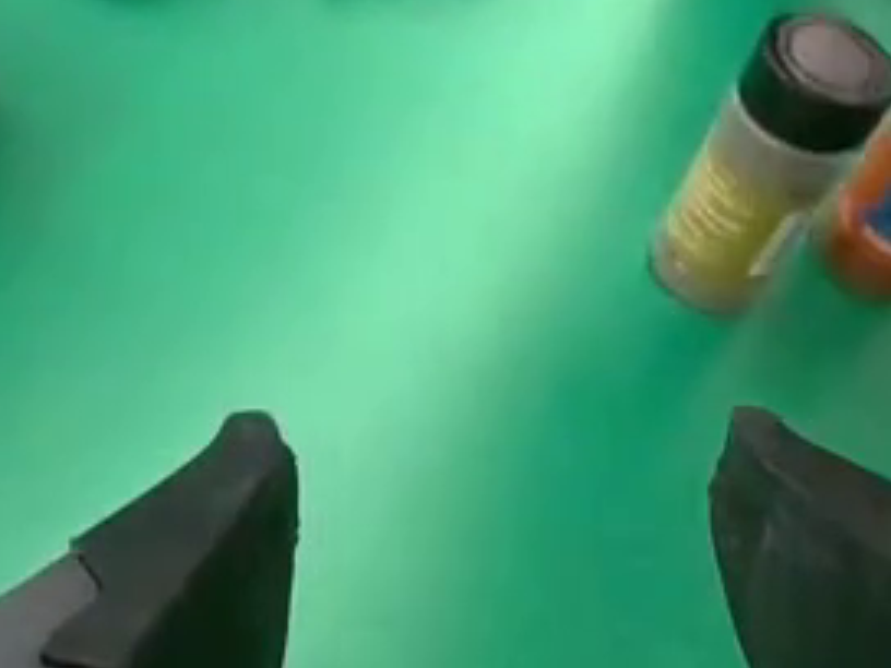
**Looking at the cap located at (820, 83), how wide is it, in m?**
approximately 0.041 metres

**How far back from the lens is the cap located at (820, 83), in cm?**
approximately 31.2 centimetres

